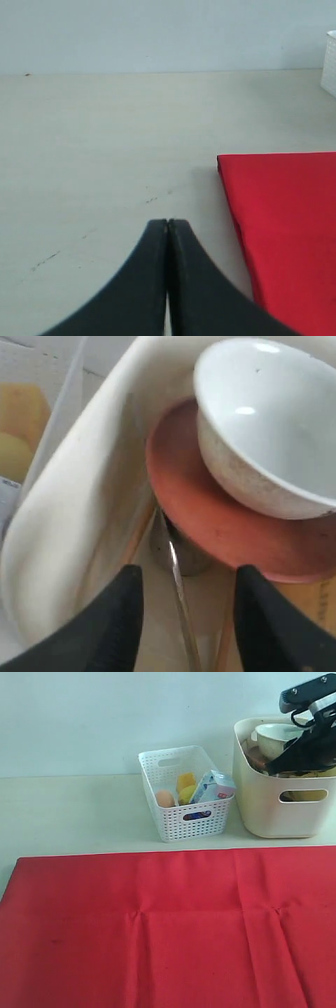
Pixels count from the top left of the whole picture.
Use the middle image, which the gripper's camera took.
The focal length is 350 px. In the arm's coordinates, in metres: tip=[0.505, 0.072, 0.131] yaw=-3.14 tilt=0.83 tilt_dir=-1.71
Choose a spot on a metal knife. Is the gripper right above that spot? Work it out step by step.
Metal knife: pixel (178, 600)
Where the gripper would land: (150, 633)
Gap right in the image ≈ 0.020 m
Gap up in the image ≈ 0.024 m
Image right, in the arm's axes = (cos(yaw), sin(yaw)) = (cos(-3.14), sin(-3.14)) = (-1.000, -0.002)
Image up, in the arm's axes = (-sin(yaw), cos(yaw)) = (0.002, -1.000)
Move = gap right · image right + gap up · image up = 0.020 · (-1.000, -0.002) + 0.024 · (0.002, -1.000) = (-0.020, -0.024) m
New position = tip + move = (0.505, 0.072) + (-0.020, -0.024) = (0.485, 0.048) m
Distance to move = √((-0.020)² + (-0.024)²) = 0.031 m
Lined up (within 0.02 m)? 0.031 ≥ 0.02, so no
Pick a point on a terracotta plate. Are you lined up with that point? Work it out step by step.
Terracotta plate: pixel (245, 528)
Where the gripper would land: (150, 633)
Gap right in the image ≈ 0.037 m
Gap up in the image ≈ 0.042 m
Image right, in the arm's axes = (cos(yaw), sin(yaw)) = (cos(-3.14), sin(-3.14)) = (-1.000, -0.002)
Image up, in the arm's axes = (-sin(yaw), cos(yaw)) = (0.002, -1.000)
Move = gap right · image right + gap up · image up = 0.037 · (-1.000, -0.002) + 0.042 · (0.002, -1.000) = (-0.037, -0.042) m
New position = tip + move = (0.505, 0.072) + (-0.037, -0.042) = (0.468, 0.030) m
Distance to move = √((-0.037)² + (-0.042)²) = 0.056 m
Lined up (within 0.02 m)? 0.056 ≥ 0.02, so no
